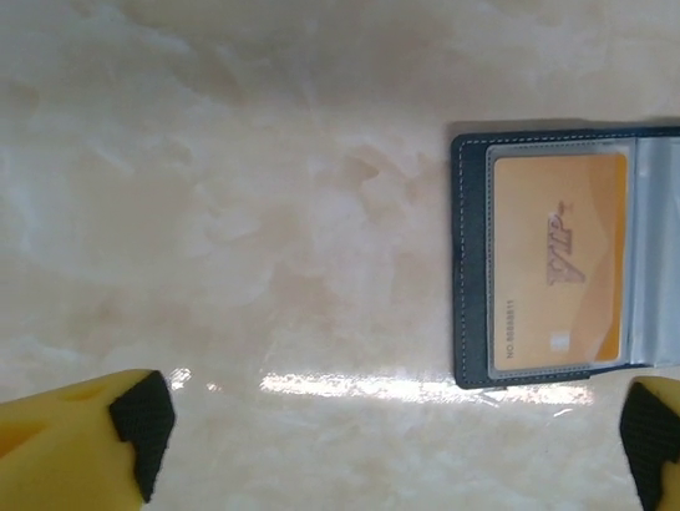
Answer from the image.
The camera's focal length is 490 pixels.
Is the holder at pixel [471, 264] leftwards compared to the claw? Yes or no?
No

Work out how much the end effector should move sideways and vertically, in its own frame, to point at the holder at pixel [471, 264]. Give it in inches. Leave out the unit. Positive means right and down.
(1.2, 1.2)

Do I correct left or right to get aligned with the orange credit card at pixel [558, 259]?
right

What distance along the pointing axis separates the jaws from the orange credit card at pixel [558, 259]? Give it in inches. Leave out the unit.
3.9

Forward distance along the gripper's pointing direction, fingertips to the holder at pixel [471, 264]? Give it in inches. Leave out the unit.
3.8

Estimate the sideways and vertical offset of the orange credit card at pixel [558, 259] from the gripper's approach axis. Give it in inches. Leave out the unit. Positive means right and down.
(2.6, 1.1)

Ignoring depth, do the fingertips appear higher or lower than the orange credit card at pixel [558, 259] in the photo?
Lower

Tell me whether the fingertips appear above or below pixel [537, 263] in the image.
Below

